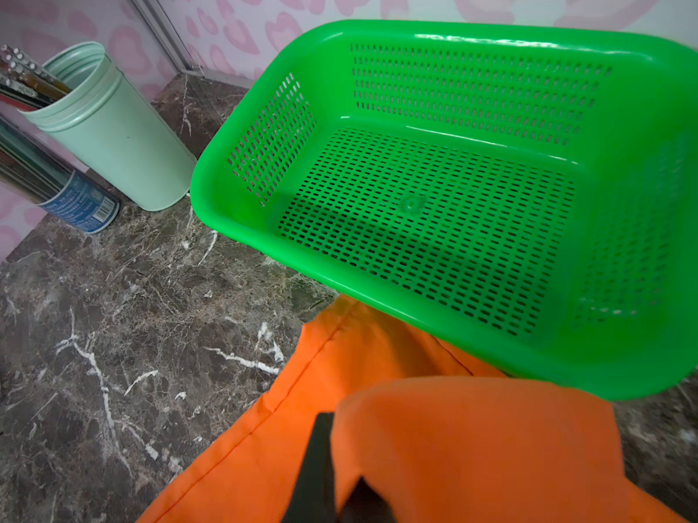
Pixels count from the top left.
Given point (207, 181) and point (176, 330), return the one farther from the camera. point (176, 330)
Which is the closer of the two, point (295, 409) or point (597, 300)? point (597, 300)
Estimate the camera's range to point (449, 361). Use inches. 9.8 inches
